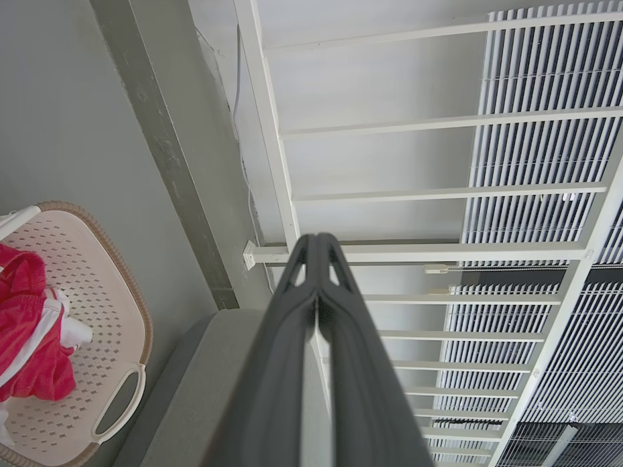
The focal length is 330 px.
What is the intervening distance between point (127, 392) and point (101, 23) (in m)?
0.691

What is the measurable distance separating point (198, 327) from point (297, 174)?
0.552 meters

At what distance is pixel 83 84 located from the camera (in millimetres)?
542

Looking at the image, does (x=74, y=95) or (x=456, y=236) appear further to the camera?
(x=456, y=236)

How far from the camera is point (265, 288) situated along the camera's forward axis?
1252 mm

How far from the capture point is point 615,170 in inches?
28.98

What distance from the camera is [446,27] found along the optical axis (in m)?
0.619

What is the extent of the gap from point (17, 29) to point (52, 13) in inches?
3.16

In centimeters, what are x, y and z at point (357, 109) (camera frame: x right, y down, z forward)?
(13.5, -36.8, 96.2)

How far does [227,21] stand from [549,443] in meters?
2.146

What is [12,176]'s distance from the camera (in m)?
0.425

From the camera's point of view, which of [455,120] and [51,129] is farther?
[455,120]

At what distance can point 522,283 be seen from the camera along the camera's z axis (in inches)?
40.47

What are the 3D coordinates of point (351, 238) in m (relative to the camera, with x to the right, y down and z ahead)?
(0.139, 0.017, 1.143)

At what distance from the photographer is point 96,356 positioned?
1.549ft

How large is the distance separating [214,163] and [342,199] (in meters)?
0.356

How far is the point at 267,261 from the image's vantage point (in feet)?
3.495

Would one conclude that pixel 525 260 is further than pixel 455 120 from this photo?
Yes

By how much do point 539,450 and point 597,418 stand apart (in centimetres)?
34.5

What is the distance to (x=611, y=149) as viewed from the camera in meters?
0.735

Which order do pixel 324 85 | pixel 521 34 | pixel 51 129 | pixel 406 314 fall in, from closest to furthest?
1. pixel 51 129
2. pixel 521 34
3. pixel 324 85
4. pixel 406 314

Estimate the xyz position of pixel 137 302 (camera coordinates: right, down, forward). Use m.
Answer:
(-0.262, 0.104, 0.486)

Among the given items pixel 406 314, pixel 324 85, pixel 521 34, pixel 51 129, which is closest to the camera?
pixel 51 129
